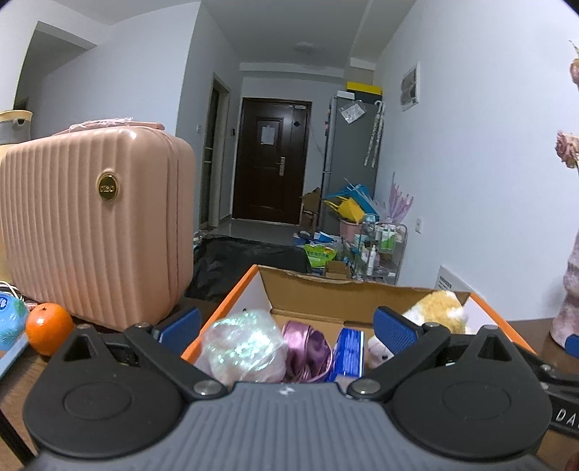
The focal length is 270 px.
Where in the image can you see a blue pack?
(349, 353)

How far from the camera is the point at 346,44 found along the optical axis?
9.282ft

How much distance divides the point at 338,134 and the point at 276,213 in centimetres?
228.7

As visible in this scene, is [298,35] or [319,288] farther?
[298,35]

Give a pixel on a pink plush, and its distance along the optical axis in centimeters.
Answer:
(378, 353), 24.6 centimeters

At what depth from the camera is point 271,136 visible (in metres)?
4.403

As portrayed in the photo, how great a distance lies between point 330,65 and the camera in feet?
11.855

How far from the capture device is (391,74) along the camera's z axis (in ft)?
7.422

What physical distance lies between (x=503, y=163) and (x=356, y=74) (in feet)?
9.694

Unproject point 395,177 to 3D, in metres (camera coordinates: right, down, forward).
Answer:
(0.890, -0.488, 2.129)

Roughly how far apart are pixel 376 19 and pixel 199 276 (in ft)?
9.034

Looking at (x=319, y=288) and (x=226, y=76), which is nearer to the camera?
(x=319, y=288)

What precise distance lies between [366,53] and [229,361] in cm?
366.8

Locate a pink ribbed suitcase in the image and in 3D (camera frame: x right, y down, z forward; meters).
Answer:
(94, 224), at (-0.198, -0.012, 0.223)

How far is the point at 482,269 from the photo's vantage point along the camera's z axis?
894mm

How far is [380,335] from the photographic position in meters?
0.127

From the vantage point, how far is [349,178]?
2761 millimetres

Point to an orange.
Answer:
(48, 333)

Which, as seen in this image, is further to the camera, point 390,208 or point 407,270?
point 390,208

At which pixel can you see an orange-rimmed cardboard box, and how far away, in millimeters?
[235,290], 284 millimeters

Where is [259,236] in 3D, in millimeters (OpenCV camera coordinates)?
(-433, 15, 3850)

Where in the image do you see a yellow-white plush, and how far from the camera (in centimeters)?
[440,312], 23.3 centimeters

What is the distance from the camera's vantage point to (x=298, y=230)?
4500 millimetres
